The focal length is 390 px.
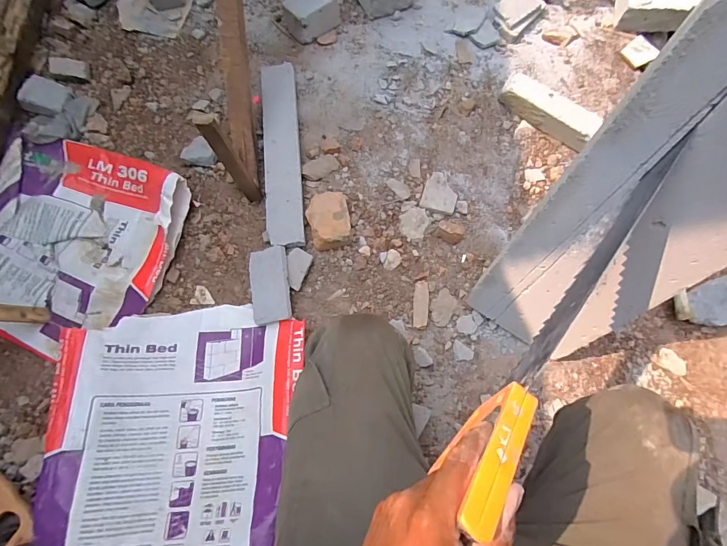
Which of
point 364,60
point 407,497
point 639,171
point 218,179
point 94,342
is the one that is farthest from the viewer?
point 364,60

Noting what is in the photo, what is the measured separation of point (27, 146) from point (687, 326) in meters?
1.407

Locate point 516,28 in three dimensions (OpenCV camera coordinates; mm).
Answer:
(376, -601, 959)

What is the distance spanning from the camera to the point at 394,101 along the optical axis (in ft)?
2.978

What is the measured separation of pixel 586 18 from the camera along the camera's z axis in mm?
1008

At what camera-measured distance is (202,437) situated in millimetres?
669

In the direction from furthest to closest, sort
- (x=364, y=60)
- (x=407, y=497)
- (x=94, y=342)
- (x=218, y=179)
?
1. (x=364, y=60)
2. (x=218, y=179)
3. (x=94, y=342)
4. (x=407, y=497)

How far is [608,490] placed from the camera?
41.5cm

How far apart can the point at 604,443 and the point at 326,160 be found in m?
0.706

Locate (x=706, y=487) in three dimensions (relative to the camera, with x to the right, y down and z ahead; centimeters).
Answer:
(60.1, 37.5, 68.4)

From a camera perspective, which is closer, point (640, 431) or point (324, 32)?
point (640, 431)

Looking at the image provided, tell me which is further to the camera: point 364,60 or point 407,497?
point 364,60

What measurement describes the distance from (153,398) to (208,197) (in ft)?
1.357

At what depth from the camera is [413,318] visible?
2.540ft

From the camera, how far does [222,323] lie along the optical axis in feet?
2.449

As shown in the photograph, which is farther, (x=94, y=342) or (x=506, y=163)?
(x=506, y=163)

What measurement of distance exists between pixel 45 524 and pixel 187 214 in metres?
0.559

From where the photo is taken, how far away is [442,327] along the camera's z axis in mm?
769

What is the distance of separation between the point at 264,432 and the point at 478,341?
422 millimetres

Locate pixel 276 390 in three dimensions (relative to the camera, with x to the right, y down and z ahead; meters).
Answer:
(-0.151, 0.204, 0.676)

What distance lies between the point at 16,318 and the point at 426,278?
29.74 inches

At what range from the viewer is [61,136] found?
0.832 metres

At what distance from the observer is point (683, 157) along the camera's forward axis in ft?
1.273
